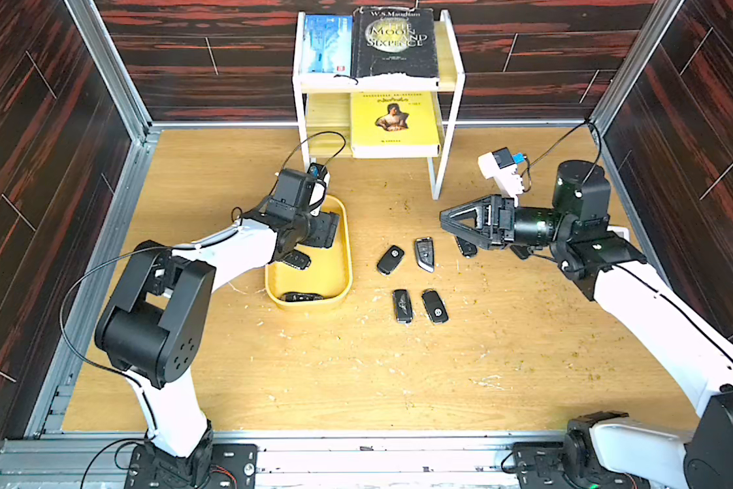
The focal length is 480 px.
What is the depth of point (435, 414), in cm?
81.1
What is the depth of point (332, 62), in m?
0.852
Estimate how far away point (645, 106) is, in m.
1.081
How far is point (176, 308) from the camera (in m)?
0.492
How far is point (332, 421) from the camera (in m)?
0.806
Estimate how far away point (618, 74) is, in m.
1.128
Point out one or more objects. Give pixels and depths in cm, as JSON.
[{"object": "blue book", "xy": [330, 55], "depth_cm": 86.3}, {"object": "yellow book", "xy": [383, 125], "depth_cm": 96.6}, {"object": "aluminium rail frame", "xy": [443, 474], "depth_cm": 76.6}]
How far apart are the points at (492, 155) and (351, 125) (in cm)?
33.9
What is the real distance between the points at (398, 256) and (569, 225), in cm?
40.7
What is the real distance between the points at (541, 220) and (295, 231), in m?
0.363
